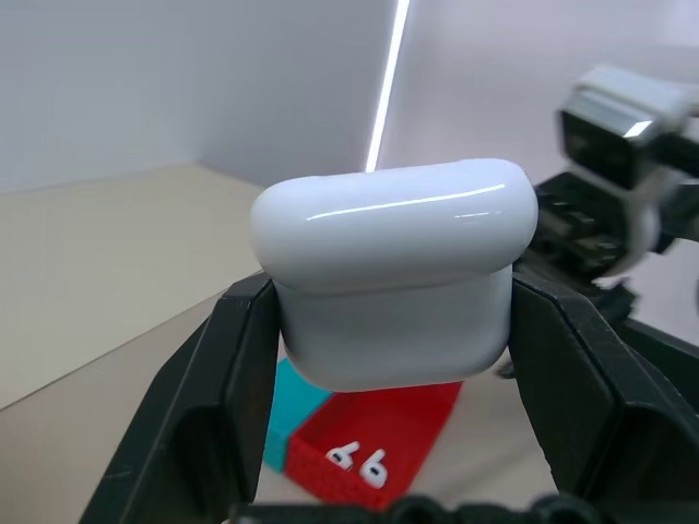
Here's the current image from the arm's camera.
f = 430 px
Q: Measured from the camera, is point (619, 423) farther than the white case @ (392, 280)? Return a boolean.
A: False
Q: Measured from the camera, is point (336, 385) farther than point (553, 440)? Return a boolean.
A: True
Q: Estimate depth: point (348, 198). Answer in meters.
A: 0.078 meters.
